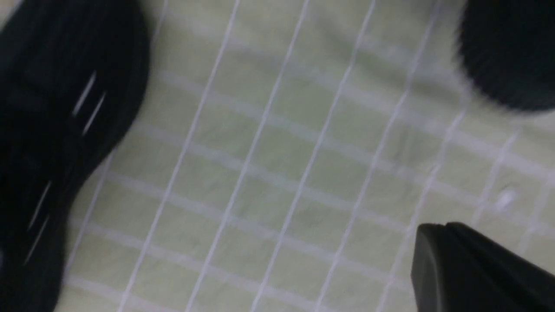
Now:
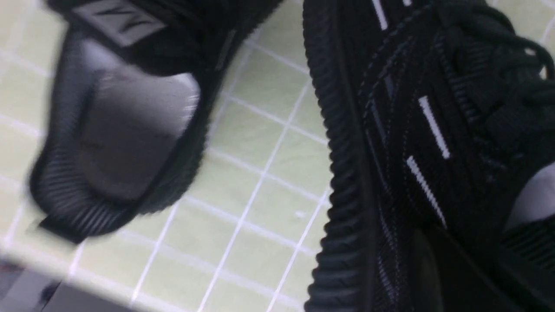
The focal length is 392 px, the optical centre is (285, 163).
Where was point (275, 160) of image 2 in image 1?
[143, 272]
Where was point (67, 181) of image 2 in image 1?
out of view
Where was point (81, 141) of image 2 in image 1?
out of view
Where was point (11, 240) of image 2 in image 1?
out of view
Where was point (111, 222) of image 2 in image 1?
out of view
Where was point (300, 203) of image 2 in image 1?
out of view
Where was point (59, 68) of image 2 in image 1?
out of view
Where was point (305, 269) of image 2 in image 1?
out of view
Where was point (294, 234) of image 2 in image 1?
out of view
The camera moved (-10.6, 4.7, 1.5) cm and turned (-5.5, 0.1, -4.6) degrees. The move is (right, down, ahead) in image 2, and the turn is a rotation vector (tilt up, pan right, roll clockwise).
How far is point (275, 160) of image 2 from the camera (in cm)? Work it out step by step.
In image 1: (143, 272)
Lens distortion: small
With the camera's turn undone = (143, 272) rotated by (5.5, -0.1, 4.6) degrees = (138, 221)
Disparity in x = 138 - 275 = -137 px
Pixels from centre = 138 - 285 = -147 px
Depth = (focal length · move right - pixels from centre · move ahead) / disparity = (392 · (-10.6) - (-147) · 1.5) / (-137) = (-4155.2 - (-220.5)) / (-137) = -3934.7 / (-137) = 28.7 cm
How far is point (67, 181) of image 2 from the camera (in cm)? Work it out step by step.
In image 1: out of view, so can't triangulate
Depth ≈ 20.4 cm
